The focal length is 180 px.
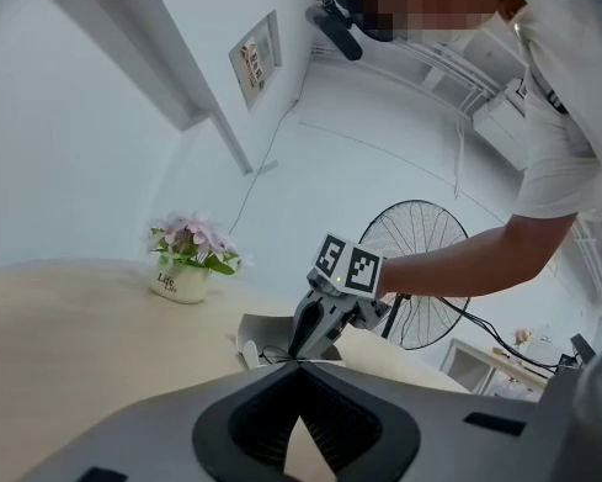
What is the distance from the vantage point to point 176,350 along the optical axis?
17.1 centimetres

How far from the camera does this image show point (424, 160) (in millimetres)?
1583

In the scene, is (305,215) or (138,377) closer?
(138,377)

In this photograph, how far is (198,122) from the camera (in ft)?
2.603

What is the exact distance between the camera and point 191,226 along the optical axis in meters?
0.312

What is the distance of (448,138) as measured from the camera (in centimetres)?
159.4

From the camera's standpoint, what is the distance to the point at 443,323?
83.3 centimetres

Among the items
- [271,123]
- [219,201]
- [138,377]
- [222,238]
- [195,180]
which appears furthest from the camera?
[271,123]

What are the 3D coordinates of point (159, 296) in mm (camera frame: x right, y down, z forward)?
(-276, 101, 297)

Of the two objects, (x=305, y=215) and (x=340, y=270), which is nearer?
(x=340, y=270)

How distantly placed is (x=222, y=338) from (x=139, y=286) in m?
0.218

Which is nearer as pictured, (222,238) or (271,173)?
(222,238)

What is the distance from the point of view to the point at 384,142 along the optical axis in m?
1.591

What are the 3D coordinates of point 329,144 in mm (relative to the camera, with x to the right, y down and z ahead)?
(252, -860, 1586)

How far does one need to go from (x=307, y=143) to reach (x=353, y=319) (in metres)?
1.652

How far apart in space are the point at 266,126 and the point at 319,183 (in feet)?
2.084

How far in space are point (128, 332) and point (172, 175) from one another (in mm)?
869

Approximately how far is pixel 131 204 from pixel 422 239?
145.3 centimetres

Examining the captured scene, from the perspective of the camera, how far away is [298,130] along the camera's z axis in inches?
62.66

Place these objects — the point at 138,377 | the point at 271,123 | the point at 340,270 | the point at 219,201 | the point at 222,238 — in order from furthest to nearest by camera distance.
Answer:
the point at 271,123 > the point at 219,201 > the point at 222,238 > the point at 340,270 > the point at 138,377

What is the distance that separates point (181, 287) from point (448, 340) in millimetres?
2134

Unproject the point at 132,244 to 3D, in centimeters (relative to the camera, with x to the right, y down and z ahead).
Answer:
(-82.5, -0.6, 72.3)

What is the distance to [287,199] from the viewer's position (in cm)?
155.3
